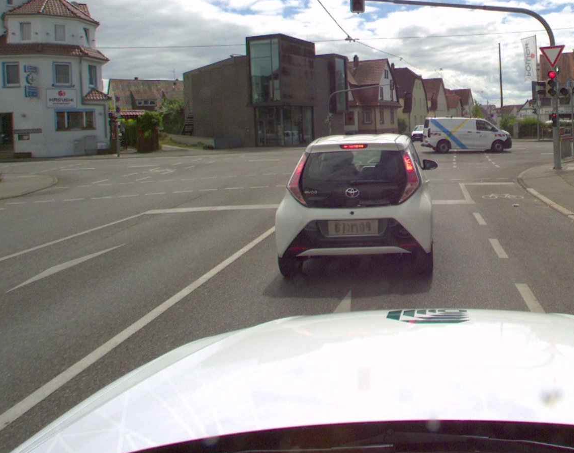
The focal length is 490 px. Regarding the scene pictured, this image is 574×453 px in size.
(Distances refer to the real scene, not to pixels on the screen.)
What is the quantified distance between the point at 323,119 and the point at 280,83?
8433mm

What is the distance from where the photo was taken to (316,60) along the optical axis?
1886 inches

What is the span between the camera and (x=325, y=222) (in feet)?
16.5

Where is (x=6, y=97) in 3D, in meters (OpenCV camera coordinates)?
(-18.85, -9.36, 39.79)

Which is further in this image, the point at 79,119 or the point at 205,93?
the point at 205,93

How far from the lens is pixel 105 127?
136 feet

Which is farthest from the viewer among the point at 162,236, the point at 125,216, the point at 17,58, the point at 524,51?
the point at 524,51

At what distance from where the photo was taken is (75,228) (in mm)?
9954

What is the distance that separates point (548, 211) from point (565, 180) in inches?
149

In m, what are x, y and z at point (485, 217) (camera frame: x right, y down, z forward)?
(3.27, -0.07, 7.74)

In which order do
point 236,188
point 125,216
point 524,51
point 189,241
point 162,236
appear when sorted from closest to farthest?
point 189,241, point 162,236, point 125,216, point 236,188, point 524,51

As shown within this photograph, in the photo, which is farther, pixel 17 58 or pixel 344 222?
pixel 17 58

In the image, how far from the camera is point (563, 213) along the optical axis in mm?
7719

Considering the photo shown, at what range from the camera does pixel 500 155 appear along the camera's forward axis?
22.9m

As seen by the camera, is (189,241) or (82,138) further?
(82,138)

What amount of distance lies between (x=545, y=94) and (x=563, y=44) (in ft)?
213

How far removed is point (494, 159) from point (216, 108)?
33.7m

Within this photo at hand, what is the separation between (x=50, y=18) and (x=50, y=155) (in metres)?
9.76

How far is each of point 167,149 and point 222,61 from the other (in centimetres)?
1017

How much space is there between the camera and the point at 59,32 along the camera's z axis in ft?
130

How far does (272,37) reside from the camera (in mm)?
41899

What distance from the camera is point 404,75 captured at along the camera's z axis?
73696 mm

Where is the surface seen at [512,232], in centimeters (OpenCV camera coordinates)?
(318, 16, 660)
